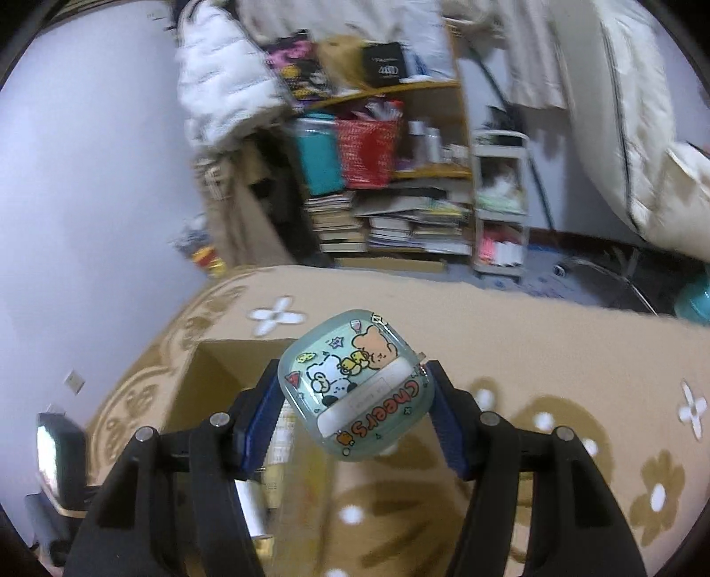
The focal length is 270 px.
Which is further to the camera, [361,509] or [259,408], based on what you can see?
[361,509]

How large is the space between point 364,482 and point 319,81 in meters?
1.15

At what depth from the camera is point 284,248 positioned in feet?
3.92

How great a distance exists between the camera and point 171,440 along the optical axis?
0.204 feet

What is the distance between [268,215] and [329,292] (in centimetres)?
84.9

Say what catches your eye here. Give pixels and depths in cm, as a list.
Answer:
- rug stand cluttered shelves (399, 177): 91.2 cm

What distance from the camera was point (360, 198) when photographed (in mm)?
1082

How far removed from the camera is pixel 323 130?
82.9 centimetres

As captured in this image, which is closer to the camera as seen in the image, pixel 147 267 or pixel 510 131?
pixel 510 131

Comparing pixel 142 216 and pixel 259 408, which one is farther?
pixel 142 216

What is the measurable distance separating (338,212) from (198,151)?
2.053 feet

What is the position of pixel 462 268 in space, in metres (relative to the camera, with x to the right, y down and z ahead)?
(0.456, -0.109, 1.075)

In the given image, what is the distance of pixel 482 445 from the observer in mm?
63

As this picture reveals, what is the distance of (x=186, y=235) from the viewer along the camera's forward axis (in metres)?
1.08

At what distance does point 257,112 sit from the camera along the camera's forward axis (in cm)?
62.6

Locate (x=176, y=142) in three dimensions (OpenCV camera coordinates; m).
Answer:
(-0.861, -0.743, 0.975)

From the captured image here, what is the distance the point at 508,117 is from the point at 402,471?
0.92m

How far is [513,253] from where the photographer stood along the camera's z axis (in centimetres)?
92.6
